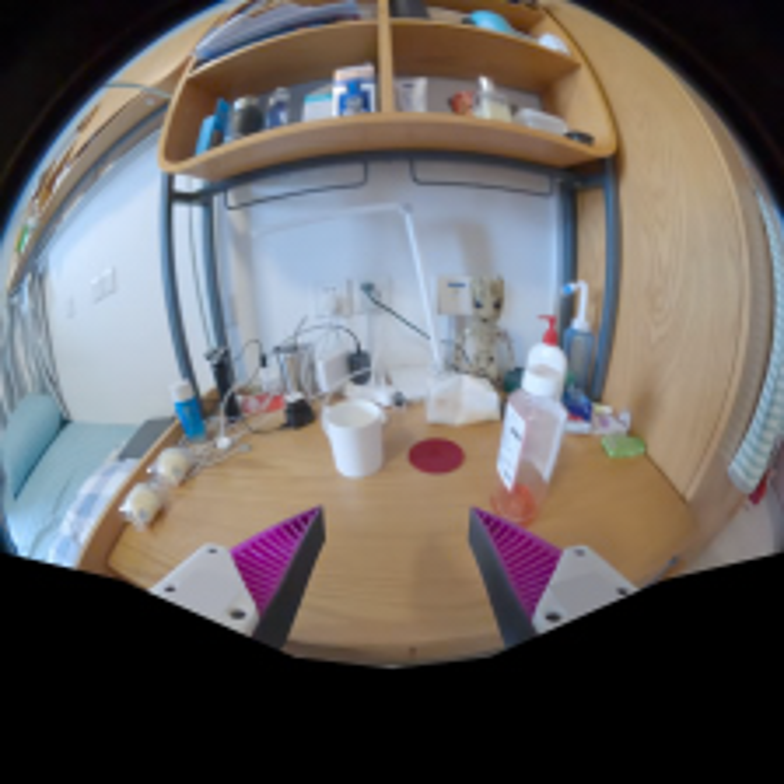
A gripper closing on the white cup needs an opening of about 71 mm.
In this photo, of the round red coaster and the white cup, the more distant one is the round red coaster.
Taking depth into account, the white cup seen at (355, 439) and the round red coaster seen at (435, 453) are 142 mm apart.
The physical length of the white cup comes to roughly 113 mm.
